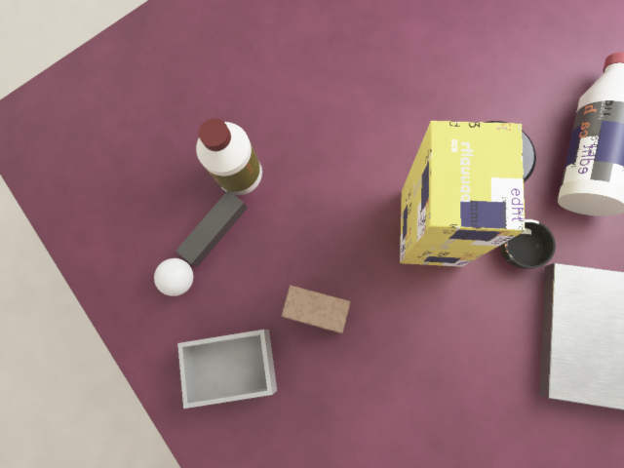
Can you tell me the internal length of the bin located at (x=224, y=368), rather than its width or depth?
8.5 centimetres
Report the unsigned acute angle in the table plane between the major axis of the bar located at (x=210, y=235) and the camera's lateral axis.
51°
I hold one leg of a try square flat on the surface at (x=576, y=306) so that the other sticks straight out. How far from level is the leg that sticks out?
90°
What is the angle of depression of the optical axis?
77°
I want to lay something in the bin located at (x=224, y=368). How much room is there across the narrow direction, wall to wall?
5.8 centimetres
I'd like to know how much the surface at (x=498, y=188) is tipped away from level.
0°
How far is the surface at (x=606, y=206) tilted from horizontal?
90°
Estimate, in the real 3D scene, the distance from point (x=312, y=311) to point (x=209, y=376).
16.1 centimetres
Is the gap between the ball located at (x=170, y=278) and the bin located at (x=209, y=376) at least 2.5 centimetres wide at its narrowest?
yes
